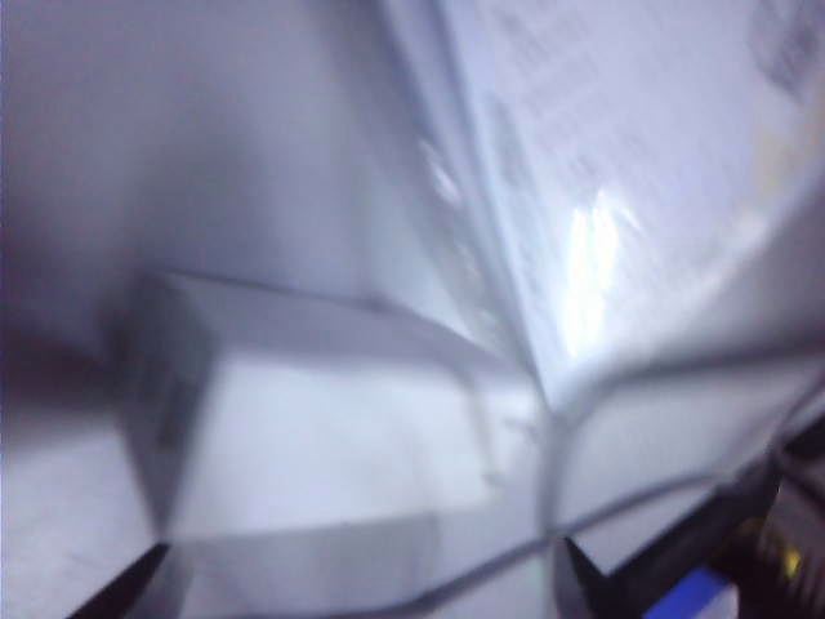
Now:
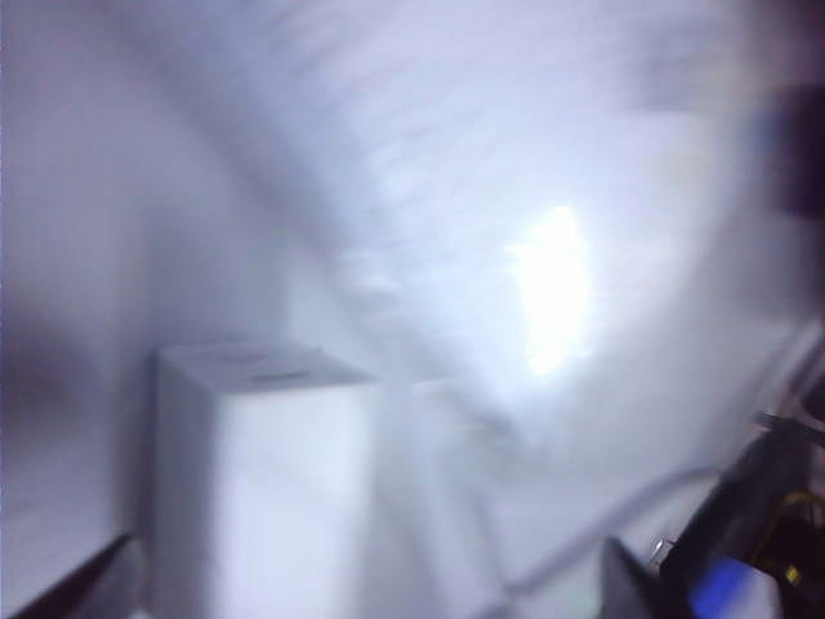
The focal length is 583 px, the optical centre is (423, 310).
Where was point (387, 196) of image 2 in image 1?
[508, 89]
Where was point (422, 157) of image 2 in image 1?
[558, 54]
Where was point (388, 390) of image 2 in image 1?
[441, 317]
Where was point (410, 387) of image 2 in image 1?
[464, 321]
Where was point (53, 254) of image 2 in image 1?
[121, 41]
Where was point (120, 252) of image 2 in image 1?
[198, 63]
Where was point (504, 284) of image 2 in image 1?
[595, 232]
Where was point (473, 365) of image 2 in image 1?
[537, 314]
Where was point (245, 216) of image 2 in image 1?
[347, 65]
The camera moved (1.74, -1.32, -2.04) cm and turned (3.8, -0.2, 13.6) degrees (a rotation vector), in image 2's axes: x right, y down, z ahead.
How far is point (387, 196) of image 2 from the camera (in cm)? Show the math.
In image 1: (508, 89)
Lens distortion: small
Without the rotation = (508, 89) rotated by (-3.8, 0.2, -13.6) degrees = (459, 118)
Disparity in y = 118 - 196 = -78 px
Pixels from centre = 118 - 310 = -192 px
Depth = (focal length × move down - pixels from centre × move ahead) / disparity = (583 × (-1.32) - (-192) × (-2.04)) / (-78) = (-769.56 - 391.68) / (-78) = -1161.24 / (-78) = 14.9 cm
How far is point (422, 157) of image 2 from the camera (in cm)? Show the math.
In image 1: (558, 54)
Lens distortion: small
Without the rotation = (558, 54) rotated by (-3.8, 0.2, -13.6) degrees = (499, 75)
Disparity in y = 75 - 157 = -82 px
Pixels from centre = 75 - 310 = -235 px
Depth = (focal length × move down - pixels from centre × move ahead) / disparity = (583 × (-1.32) - (-235) × (-2.04)) / (-82) = (-769.56 - 479.4) / (-82) = -1248.96 / (-82) = 15.2 cm
